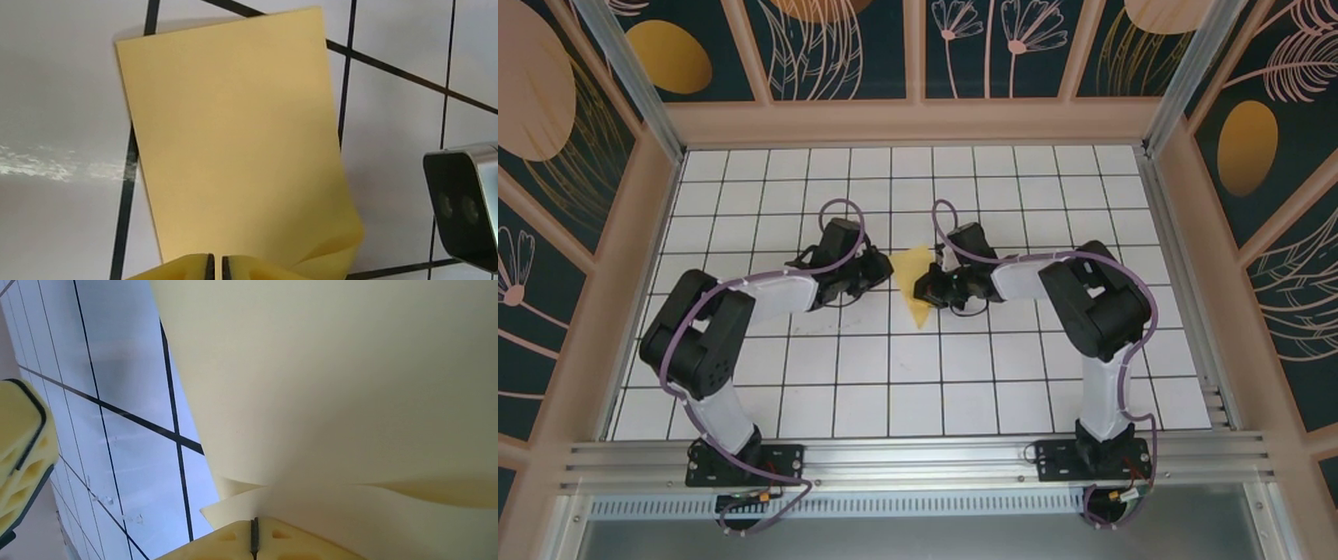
- Is 0.045 m more than the distance from the fingertips to the folded yellow sheet at pixel <238, 133>?
A) No
B) Yes
- A
